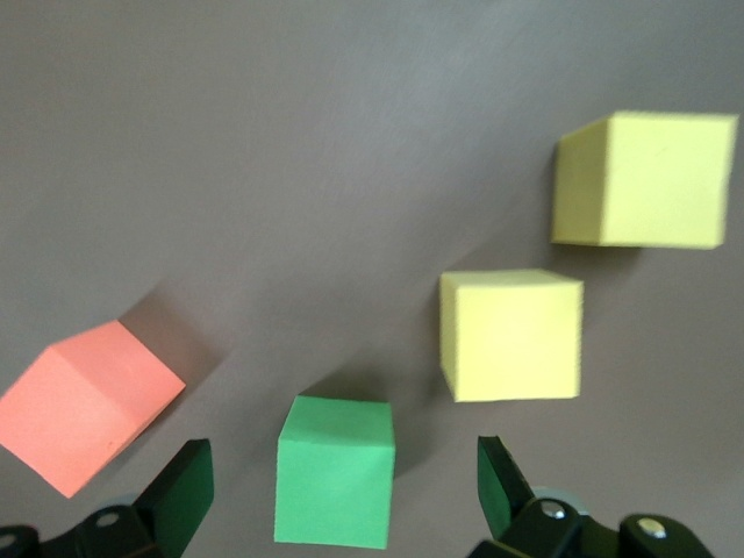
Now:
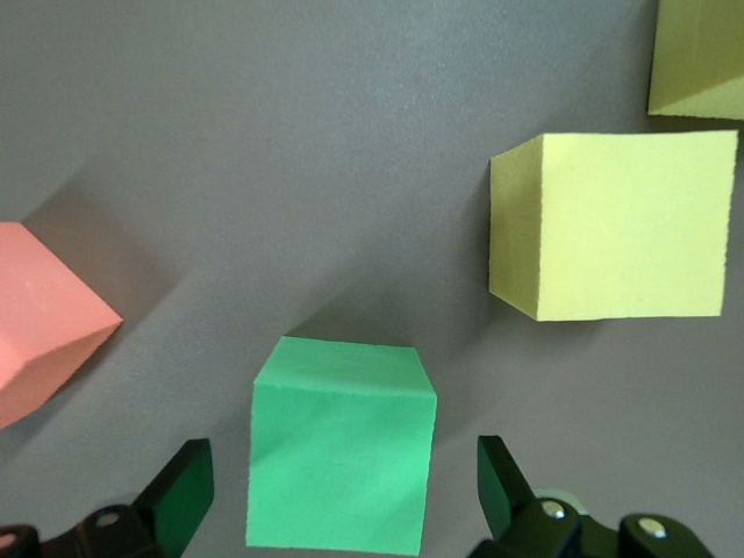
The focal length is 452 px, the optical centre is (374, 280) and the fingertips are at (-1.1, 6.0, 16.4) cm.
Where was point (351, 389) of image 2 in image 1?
[340, 442]
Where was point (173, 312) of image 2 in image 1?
[221, 379]
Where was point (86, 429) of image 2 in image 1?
[160, 459]
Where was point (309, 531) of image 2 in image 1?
[314, 533]
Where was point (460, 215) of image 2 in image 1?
[420, 311]
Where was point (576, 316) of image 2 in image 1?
[482, 398]
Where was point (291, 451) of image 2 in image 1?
[302, 481]
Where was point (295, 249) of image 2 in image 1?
[305, 336]
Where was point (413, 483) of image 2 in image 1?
[379, 502]
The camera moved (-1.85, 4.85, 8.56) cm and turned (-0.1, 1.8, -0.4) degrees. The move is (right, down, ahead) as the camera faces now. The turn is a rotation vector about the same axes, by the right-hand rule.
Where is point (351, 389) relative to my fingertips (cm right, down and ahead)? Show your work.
In image 1: (340, 442)
Lens distortion: small
Without the rotation = (340, 442) rotated by (0.1, -1.8, 0.4) degrees = (325, 441)
Disparity in y = 441 - 389 = 52 px
Pixels from centre = 441 - 280 = 161 px
Depth = (focal length · move down - pixels from centre · move ahead) / disparity = (452 · 4.85 - 161 · 8.56) / 52 = (2192.2 - 1378.16) / 52 = 814.04 / 52 = 15.7 cm
Right of the camera = (x - centre x) · depth / focal length = (351 - 374) · 15.7 / 452 = -0.8 cm
Down from the camera = (y - centre y) · depth / focal length = (389 - 280) · 15.7 / 452 = 3.8 cm
From the fingertips = (right, down, depth) - fingertips = (-0.8, 3.8, 15.7) - (-1.1, 6.0, 16.4) = (0.3, -2.2, -0.7) cm
Is that point where the fingertips would close? no
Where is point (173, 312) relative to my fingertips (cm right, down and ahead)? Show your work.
In image 1: (221, 379)
Lens distortion: small
Without the rotation = (221, 379) rotated by (0.1, -1.8, 0.4) degrees = (204, 378)
Disparity in y = 378 - 312 = 66 px
Pixels from centre = 378 - 280 = 98 px
Depth = (focal length · move down - pixels from centre · move ahead) / disparity = (452 · 4.85 - 98 · 8.56) / 66 = (2192.2 - 838.88) / 66 = 1353.32 / 66 = 20.5 cm
Right of the camera = (x - centre x) · depth / focal length = (173 - 374) · 20.5 / 452 = -9.1 cm
Down from the camera = (y - centre y) · depth / focal length = (312 - 280) · 20.5 / 452 = 1.5 cm
From the fingertips = (right, down, depth) - fingertips = (-9.1, 1.5, 20.5) - (-1.1, 6.0, 16.4) = (-8.0, -4.5, 4.1) cm
Is that point where the fingertips would close? no
